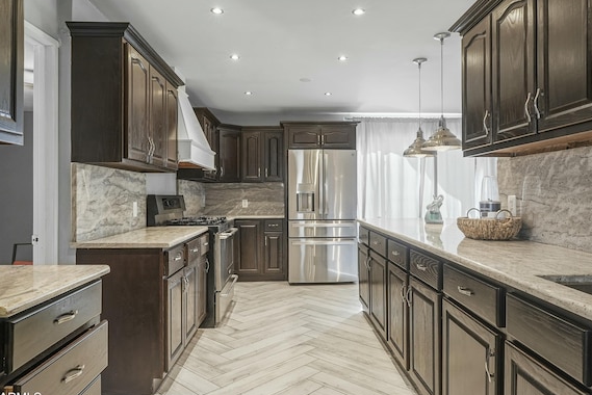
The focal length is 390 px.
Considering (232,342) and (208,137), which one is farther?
(208,137)

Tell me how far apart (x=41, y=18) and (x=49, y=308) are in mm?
1815

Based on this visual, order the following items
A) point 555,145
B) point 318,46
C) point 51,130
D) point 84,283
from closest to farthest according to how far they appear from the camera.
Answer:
1. point 84,283
2. point 555,145
3. point 51,130
4. point 318,46

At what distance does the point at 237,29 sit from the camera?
304 cm

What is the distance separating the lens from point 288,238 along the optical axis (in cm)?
542

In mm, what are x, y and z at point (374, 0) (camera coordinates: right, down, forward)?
(526, -1328, 2589)

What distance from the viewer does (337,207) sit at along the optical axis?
536 centimetres

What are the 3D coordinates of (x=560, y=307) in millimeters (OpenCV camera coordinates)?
(699, 290, 1016)

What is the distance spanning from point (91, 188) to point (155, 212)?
1.00 m

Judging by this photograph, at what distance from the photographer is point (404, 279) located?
7.96ft

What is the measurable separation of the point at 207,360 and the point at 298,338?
0.79 metres

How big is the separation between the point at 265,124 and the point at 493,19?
4.50 metres

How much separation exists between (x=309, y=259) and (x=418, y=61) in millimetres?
2877

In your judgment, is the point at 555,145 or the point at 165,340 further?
the point at 165,340

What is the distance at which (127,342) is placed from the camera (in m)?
2.36

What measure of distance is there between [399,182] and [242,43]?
367 centimetres

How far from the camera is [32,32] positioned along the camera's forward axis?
215 cm

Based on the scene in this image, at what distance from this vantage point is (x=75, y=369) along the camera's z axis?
1.40 m

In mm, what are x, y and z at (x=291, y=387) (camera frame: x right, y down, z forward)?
(-26, 1208, 2460)

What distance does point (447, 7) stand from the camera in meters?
2.70

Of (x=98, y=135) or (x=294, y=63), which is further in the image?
(x=294, y=63)

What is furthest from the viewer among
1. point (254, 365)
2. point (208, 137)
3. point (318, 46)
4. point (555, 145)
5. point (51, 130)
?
point (208, 137)

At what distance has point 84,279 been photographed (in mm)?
1468
